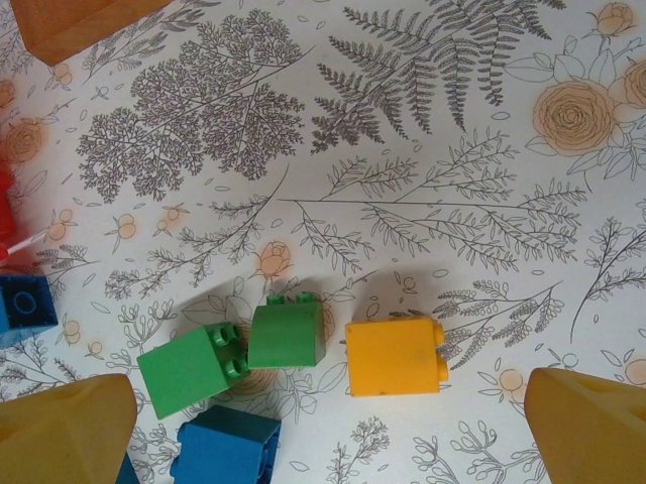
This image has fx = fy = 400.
**If I want to set a napkin beside the blue brick located at (227,448) on the side facing the orange brick located at (394,357), which side of the blue brick located at (227,448) is that in the image, left or right?**
right

**Which way, left or right, would the orange brick located at (394,357) travel in the picture if someone kicked it straight away from the blue brick located at (227,448)?**
right

